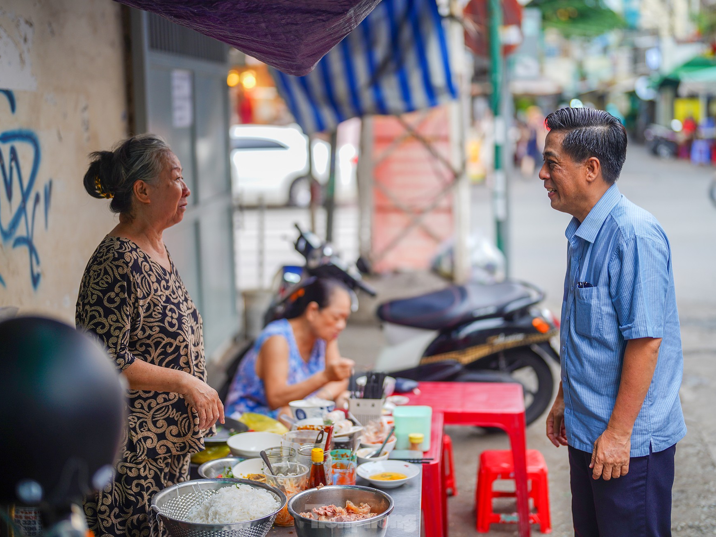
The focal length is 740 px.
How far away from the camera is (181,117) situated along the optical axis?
5614 millimetres

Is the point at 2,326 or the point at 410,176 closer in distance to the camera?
the point at 2,326

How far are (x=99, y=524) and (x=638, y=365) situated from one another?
1735 millimetres

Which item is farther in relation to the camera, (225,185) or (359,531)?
(225,185)

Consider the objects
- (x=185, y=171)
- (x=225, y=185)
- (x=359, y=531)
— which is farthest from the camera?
(x=225, y=185)

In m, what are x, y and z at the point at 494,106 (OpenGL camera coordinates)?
(1.40, 1.65, -7.50)

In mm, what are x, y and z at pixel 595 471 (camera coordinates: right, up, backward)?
(738, -630, -2282)

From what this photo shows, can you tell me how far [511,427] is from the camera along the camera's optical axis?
11.6 feet

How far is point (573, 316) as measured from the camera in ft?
7.85

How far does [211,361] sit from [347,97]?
8.99 ft

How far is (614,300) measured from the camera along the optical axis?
2.27 meters

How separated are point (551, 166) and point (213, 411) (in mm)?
1325

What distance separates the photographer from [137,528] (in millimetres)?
2352

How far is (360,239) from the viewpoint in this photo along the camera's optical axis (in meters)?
9.10

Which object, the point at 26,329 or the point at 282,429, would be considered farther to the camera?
the point at 282,429

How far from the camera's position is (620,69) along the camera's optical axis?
1734 inches

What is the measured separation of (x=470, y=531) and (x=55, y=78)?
10.2ft

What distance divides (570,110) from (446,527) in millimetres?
2054

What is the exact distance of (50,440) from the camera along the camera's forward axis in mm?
1046

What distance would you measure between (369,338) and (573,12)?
2515 cm

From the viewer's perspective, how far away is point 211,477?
2.52m

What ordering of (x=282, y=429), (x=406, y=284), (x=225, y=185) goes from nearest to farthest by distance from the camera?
(x=282, y=429)
(x=225, y=185)
(x=406, y=284)

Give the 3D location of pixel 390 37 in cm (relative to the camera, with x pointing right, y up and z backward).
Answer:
(29, 210, -667)
